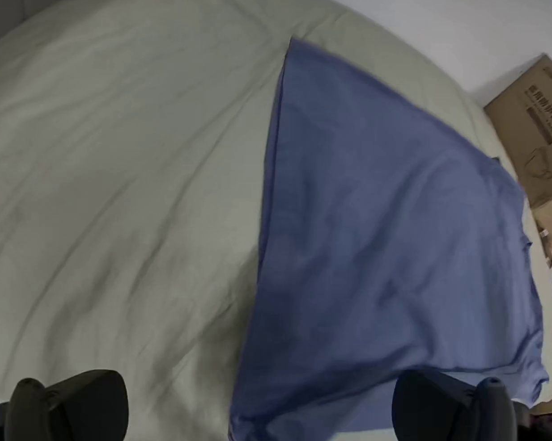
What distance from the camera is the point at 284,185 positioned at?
0.204 meters

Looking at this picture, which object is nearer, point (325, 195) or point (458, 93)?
point (325, 195)

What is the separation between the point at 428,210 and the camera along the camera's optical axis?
0.877ft

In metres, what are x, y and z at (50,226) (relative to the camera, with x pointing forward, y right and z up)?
(0.127, -0.151, 0.002)

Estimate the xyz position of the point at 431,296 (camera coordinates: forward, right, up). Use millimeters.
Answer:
(219, 159, -71)

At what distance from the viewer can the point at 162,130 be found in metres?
0.190

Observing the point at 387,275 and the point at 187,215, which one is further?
the point at 387,275

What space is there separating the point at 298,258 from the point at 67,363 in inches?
6.77

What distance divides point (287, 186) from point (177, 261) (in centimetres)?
10.4

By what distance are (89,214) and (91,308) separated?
6.3cm

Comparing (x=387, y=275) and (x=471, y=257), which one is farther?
(x=471, y=257)

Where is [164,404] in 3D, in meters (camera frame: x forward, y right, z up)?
(0.109, -0.064, -0.104)

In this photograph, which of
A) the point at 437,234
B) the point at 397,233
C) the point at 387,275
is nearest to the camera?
the point at 387,275

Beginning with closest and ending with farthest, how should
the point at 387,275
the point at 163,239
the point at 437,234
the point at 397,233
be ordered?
the point at 163,239 < the point at 387,275 < the point at 397,233 < the point at 437,234

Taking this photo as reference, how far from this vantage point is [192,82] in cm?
22.8

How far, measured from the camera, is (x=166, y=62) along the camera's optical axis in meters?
0.234

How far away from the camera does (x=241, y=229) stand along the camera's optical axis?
0.174 m

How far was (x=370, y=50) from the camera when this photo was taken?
1.566 feet

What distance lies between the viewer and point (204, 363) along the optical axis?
0.129 m

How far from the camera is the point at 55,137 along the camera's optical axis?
0.155m

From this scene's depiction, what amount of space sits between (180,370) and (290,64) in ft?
1.160

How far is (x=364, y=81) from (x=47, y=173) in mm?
427

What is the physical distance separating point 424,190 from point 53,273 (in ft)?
1.203
